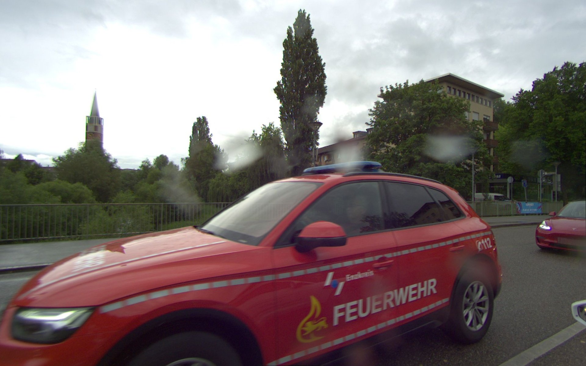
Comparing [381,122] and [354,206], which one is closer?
[354,206]

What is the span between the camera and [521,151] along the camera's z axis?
109 feet

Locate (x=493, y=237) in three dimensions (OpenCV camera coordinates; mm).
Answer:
(2110, 539, 3205)

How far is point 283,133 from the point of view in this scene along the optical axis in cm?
5778

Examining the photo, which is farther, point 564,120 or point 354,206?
point 564,120

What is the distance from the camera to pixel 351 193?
104 inches

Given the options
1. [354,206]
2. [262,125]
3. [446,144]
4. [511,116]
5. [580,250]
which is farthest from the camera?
[262,125]

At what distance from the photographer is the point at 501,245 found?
10.7 ft

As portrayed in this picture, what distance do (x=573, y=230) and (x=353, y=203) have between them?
8422mm

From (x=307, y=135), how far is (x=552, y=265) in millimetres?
48211

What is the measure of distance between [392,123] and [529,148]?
15.5 metres

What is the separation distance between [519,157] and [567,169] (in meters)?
4.93

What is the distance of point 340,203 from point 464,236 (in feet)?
4.89

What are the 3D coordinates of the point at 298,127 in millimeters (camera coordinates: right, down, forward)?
(520, -9867, 53524)

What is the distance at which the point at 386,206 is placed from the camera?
2979 mm

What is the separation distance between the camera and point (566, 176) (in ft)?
111

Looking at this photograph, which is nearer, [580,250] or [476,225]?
[476,225]

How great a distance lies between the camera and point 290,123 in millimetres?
55183

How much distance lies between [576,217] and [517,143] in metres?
31.2

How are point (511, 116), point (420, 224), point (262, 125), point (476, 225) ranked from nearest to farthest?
point (420, 224)
point (476, 225)
point (511, 116)
point (262, 125)

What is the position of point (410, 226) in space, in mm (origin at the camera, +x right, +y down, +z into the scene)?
(1038, 357, 2694)

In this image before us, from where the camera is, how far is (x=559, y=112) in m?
32.7

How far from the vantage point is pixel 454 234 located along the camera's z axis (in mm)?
2892
